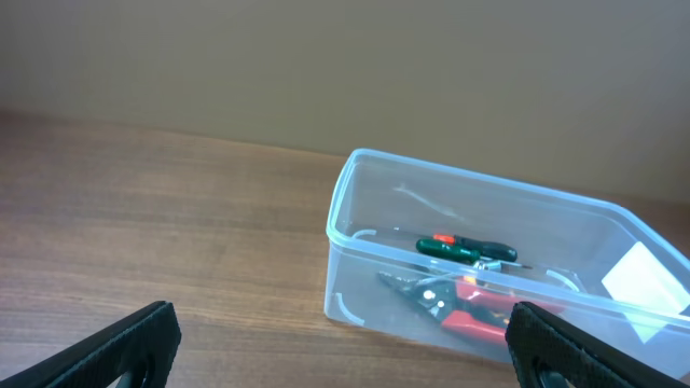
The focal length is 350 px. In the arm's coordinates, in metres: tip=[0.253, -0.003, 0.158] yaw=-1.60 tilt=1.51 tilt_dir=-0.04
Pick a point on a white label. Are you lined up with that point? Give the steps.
White label: pixel (640, 283)
Spot straight below the gripper: below the image
Offset right in the image ≈ 0.320 m
Offset up in the image ≈ 0.191 m
Image right, in the arm's axes = (cos(yaw), sin(yaw)) = (cos(-1.60), sin(-1.60)) = (-0.029, -1.000)
Image up, in the arm's axes = (-sin(yaw), cos(yaw)) = (1.000, -0.029)
Move = offset right × image right + offset up × image up = 0.320 × (-0.029, -1.000) + 0.191 × (1.000, -0.029) = (0.182, -0.326) m
Goal = tip + move = (0.253, -0.003) + (0.182, -0.326) = (0.435, -0.329) m
Length of the move = √(0.182² + (-0.326)²) = 0.373 m
Lined up (within 0.02 m)? 0.373 ≥ 0.02, so no
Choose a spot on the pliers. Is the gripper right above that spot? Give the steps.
Pliers: pixel (470, 310)
Spot straight below the gripper: below the image
Offset right in the image ≈ 0.127 m
Offset up in the image ≈ 0.137 m
Image right, in the arm's axes = (cos(yaw), sin(yaw)) = (cos(-1.60), sin(-1.60)) = (-0.029, -1.000)
Image up, in the arm's axes = (-sin(yaw), cos(yaw)) = (1.000, -0.029)
Move = offset right × image right + offset up × image up = 0.127 × (-0.029, -1.000) + 0.137 × (1.000, -0.029) = (0.133, -0.131) m
Goal = tip + move = (0.253, -0.003) + (0.133, -0.131) = (0.386, -0.134) m
Length of the move = √(0.133² + (-0.131)²) = 0.187 m
Lined up (within 0.02 m)? 0.187 ≥ 0.02, so no
